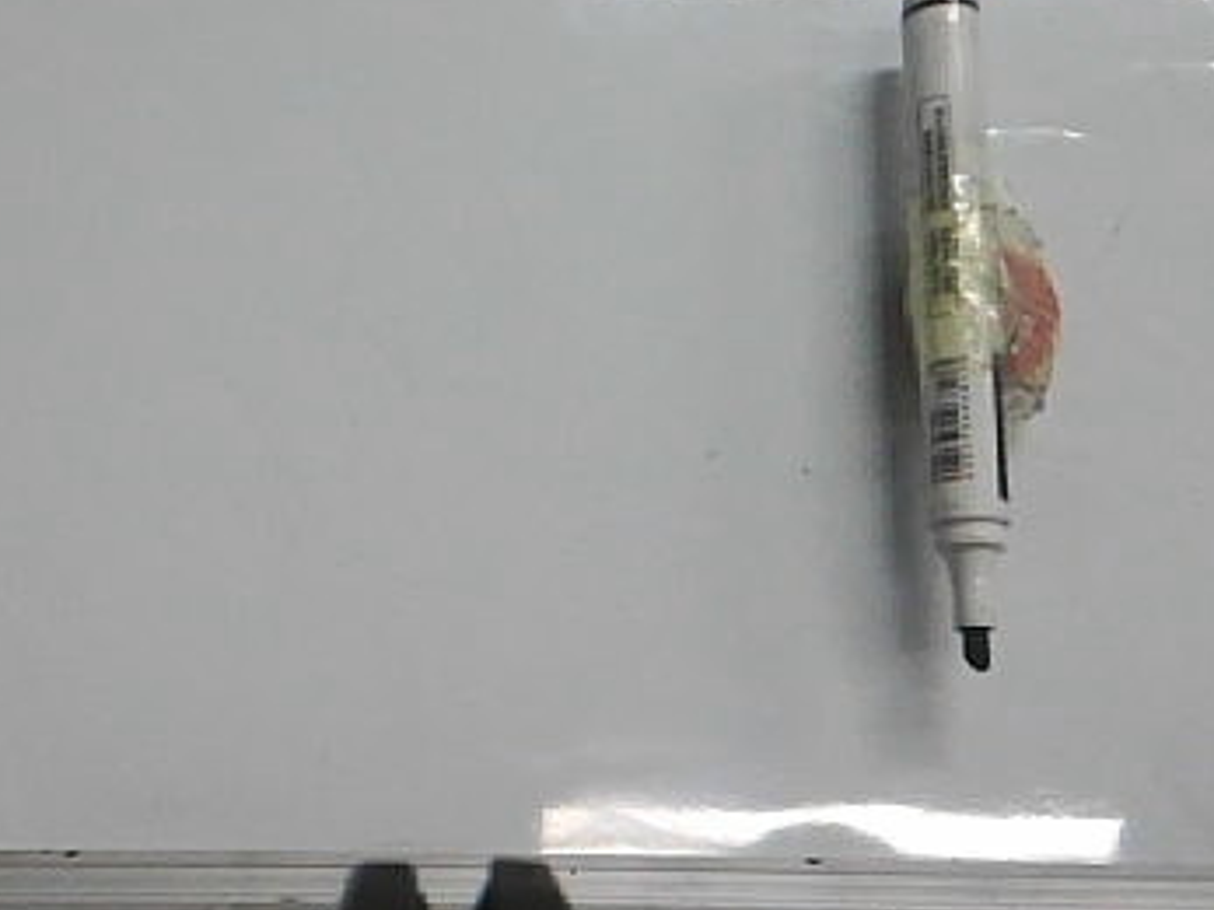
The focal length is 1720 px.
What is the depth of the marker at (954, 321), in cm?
30.7
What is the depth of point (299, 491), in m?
0.337
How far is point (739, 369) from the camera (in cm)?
34.4
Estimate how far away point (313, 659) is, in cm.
32.9
